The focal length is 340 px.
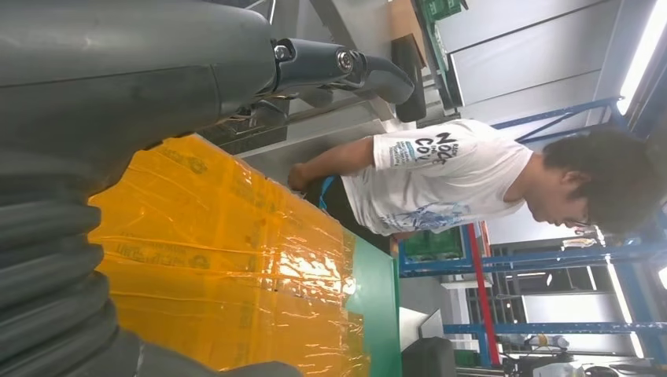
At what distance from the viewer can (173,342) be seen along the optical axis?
289 millimetres
